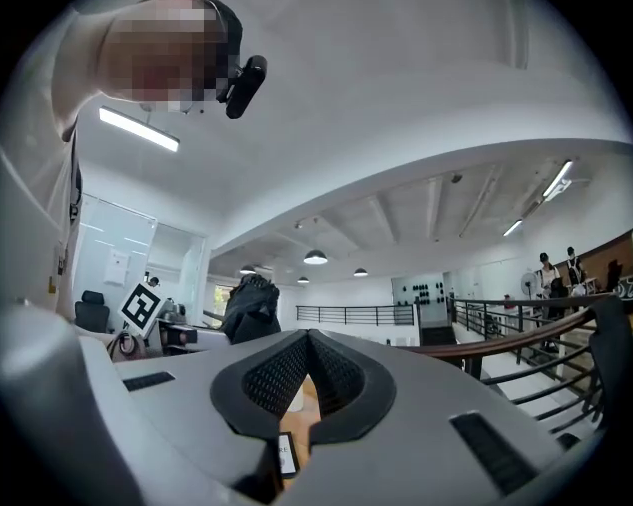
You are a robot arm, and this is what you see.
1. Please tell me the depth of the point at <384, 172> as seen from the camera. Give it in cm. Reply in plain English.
Approximately 103 cm.
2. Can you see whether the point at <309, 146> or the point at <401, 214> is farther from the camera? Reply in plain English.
It's the point at <401, 214>.
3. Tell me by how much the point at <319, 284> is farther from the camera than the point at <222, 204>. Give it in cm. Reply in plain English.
About 485 cm.
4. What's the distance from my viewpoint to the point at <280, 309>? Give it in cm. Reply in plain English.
715 cm from the camera.
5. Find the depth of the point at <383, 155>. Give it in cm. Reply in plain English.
Approximately 105 cm.
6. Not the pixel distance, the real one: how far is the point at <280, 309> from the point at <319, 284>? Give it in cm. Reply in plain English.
Roughly 234 cm.
